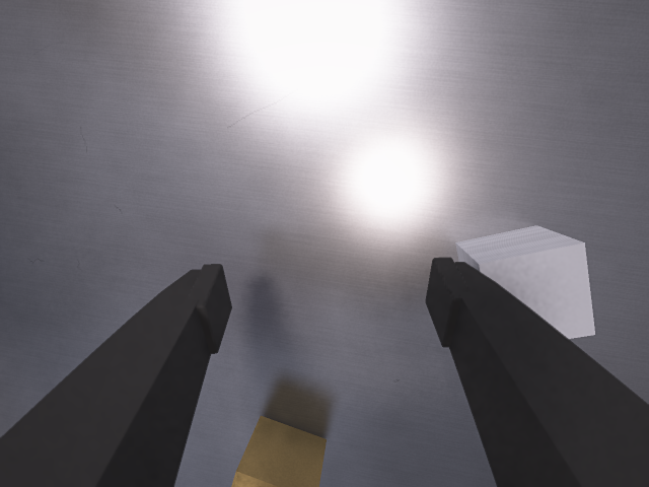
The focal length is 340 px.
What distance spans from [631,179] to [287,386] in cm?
16.3

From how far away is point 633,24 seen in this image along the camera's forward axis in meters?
0.115

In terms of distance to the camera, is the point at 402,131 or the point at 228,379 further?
the point at 228,379

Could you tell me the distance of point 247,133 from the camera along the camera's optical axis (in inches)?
5.48

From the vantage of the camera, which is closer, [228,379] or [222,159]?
[222,159]

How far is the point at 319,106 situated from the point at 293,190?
34 millimetres

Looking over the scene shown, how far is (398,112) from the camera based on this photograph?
13.0 centimetres

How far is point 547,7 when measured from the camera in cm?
11.7

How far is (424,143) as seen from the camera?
5.17 inches

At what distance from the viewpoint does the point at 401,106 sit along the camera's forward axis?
13.0cm

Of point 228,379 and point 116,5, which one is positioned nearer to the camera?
point 116,5

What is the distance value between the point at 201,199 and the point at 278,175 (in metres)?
0.036

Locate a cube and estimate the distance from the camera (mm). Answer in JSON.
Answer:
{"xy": [538, 274], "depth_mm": 107}

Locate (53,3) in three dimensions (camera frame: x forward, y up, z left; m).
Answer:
(0.138, 0.096, 0.109)

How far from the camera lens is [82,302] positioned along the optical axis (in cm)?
16.8

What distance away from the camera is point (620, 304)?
5.32 inches

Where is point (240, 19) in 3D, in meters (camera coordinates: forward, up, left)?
(0.130, 0.085, 0.032)
